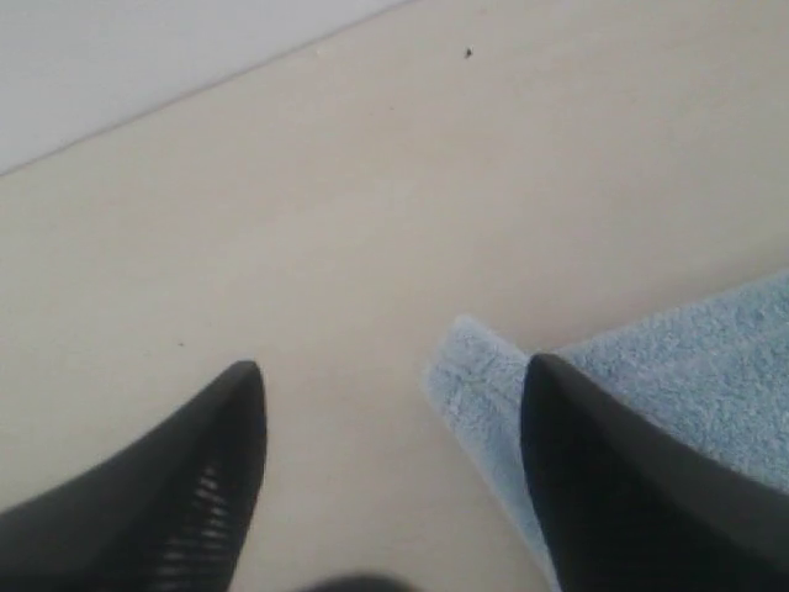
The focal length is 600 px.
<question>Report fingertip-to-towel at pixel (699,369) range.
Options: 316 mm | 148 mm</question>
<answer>148 mm</answer>
